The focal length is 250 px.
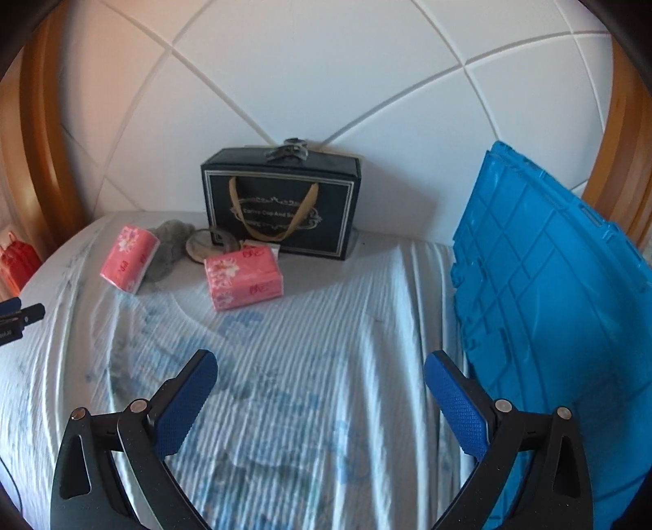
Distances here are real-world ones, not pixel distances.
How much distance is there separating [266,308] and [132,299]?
25.3 centimetres

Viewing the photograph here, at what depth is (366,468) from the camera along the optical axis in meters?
0.229

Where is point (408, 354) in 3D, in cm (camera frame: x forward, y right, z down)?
(34.3, 12.8, 11.4)

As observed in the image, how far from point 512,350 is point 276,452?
279mm

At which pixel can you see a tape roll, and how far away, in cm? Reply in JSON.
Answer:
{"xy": [204, 245], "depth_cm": 45.2}

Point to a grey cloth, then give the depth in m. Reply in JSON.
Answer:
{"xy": [169, 247], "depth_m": 0.404}

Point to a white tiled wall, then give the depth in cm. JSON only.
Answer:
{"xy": [326, 82], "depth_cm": 33.9}

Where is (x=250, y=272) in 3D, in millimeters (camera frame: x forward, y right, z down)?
(348, -101, -7)

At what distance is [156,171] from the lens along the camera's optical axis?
456 mm

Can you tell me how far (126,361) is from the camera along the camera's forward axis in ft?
0.906

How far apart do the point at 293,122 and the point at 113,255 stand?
0.411 meters

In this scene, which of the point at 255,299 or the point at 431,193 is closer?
the point at 255,299

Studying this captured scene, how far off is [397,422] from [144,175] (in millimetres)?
706

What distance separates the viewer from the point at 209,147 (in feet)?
1.402

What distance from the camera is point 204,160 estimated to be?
0.446 metres

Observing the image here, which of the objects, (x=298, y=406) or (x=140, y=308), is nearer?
(x=298, y=406)

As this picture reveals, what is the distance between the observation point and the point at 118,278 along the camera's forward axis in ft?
1.060

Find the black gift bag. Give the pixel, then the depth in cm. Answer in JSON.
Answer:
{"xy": [281, 204], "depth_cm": 38.1}

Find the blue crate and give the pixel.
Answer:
[546,310]

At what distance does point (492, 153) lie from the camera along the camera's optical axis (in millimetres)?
262

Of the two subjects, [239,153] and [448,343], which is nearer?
[448,343]

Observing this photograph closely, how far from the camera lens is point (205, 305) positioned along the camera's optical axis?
0.371 m
